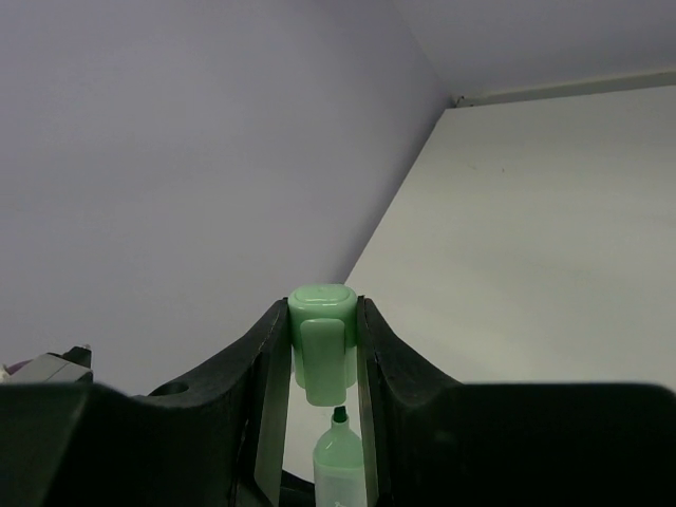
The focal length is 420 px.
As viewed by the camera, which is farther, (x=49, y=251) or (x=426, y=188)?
(x=426, y=188)

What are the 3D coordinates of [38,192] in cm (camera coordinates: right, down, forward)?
(-32.4, -6.9, 44.3)

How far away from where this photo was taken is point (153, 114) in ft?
1.64

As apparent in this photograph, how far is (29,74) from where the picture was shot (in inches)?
16.64

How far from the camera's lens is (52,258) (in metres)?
0.46

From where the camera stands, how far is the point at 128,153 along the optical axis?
0.49 meters

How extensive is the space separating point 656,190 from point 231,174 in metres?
0.51

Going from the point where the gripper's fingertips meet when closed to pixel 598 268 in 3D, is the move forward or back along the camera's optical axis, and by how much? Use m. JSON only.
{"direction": "forward", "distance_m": 0.295}

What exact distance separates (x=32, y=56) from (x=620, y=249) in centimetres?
64.5

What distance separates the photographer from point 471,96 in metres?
0.76

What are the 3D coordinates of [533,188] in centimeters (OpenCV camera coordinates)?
(25.9, -9.1, 55.5)

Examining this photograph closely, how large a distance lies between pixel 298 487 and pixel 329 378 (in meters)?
0.10

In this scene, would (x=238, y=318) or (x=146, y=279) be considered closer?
(x=146, y=279)

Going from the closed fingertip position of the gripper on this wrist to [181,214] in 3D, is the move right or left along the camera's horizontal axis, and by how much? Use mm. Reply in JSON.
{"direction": "left", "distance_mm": 200}

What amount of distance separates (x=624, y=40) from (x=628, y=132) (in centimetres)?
13.0

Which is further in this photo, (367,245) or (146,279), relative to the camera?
(367,245)

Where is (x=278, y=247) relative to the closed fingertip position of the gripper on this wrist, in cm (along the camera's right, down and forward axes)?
(-8.8, -3.3, 48.0)

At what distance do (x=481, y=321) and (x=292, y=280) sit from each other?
29.1 cm

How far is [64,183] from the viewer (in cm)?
45.7

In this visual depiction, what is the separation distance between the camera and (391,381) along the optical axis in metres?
0.08

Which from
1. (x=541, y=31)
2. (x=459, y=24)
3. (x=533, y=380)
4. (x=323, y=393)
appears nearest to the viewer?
(x=323, y=393)

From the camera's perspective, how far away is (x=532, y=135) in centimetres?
60.6

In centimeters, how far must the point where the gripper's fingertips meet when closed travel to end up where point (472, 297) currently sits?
41.6

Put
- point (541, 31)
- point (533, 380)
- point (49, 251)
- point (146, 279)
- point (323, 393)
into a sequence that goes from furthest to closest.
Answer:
point (541, 31)
point (146, 279)
point (49, 251)
point (533, 380)
point (323, 393)

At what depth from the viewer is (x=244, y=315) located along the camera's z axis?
616 mm

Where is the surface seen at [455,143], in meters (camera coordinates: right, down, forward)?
(0.197, -0.193, 0.709)

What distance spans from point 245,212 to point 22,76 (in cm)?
28.2
